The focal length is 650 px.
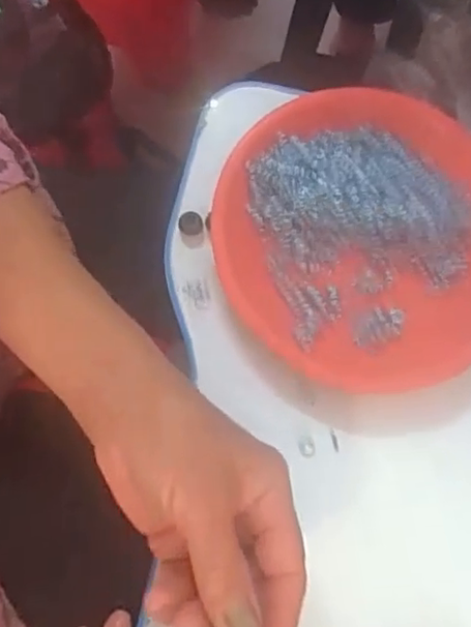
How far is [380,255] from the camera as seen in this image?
1.403 feet

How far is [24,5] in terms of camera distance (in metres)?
0.800

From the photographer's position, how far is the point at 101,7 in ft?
3.228

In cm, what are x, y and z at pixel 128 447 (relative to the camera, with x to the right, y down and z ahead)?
(-4.9, 5.6, 32.0)

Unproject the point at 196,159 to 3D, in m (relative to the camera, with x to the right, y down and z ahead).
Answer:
(-0.028, -0.111, 0.441)

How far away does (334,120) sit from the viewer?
16.96 inches

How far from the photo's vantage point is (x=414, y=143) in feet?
1.417

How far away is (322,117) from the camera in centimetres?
42.9

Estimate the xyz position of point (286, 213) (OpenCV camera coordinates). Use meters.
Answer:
(0.033, -0.069, 0.416)

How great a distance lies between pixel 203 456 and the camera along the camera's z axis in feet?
1.019

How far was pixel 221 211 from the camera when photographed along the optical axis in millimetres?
400

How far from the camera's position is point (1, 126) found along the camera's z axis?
15.36 inches
